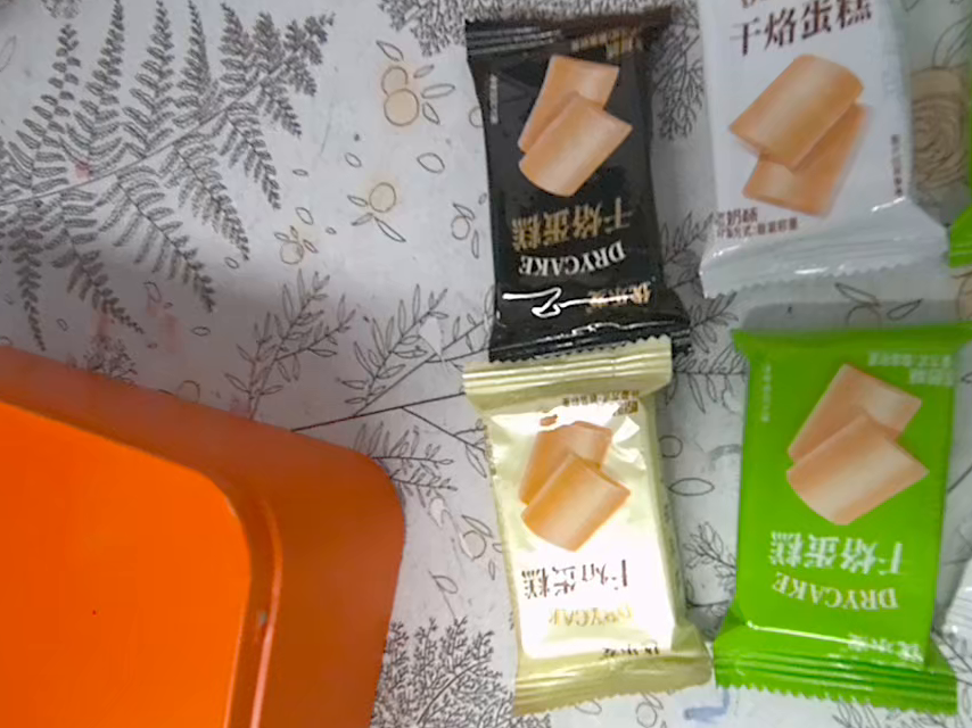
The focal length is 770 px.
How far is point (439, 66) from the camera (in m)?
0.213
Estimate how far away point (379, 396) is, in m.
0.223
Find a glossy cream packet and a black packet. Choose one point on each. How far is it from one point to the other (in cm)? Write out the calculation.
Glossy cream packet: at (569, 412), depth ≈ 18.5 cm
Black packet: at (577, 246), depth ≈ 18.6 cm
Difference across the image ≈ 3.8 cm
Depth difference = 18.6 − 18.5 = 0.1 cm
Straight-line distance = √(difference across the image² + depth difference²) = √(3.8² + 0.1²) = 3.8 cm
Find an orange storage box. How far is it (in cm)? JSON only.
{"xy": [46, 639], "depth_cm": 26.0}
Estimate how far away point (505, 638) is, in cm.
21.4
